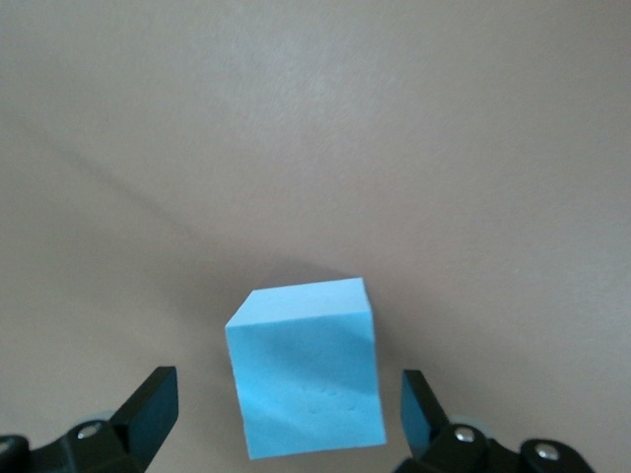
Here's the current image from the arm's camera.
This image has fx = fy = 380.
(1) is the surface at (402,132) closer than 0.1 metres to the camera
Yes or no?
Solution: no
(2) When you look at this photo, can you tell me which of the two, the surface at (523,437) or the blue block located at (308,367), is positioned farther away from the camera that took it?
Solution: surface at (523,437)
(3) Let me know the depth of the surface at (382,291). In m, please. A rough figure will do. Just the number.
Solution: 0.22
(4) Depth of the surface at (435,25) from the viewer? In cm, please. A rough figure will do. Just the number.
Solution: 20
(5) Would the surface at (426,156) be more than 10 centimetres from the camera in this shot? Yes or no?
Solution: yes
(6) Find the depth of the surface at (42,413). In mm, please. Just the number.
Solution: 232
